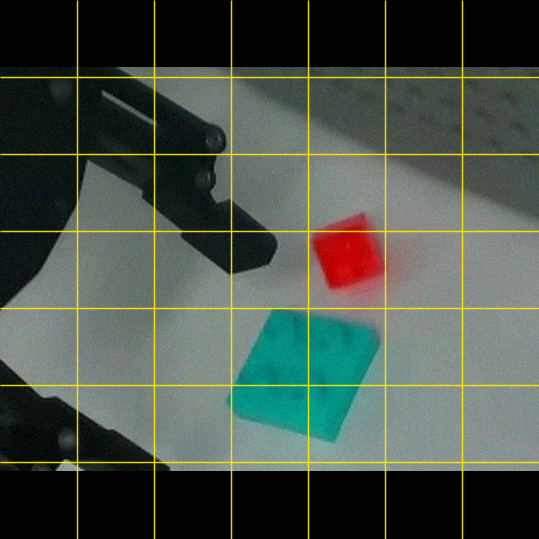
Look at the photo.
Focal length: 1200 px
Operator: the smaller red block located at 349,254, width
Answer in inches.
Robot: Approx. 0.7 inches
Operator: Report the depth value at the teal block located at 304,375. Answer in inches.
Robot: Approx. 12.4 inches
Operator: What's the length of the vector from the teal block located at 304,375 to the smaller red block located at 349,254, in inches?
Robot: Approx. 1.5 inches
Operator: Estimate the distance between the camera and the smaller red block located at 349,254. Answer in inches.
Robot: Approx. 12.9 inches
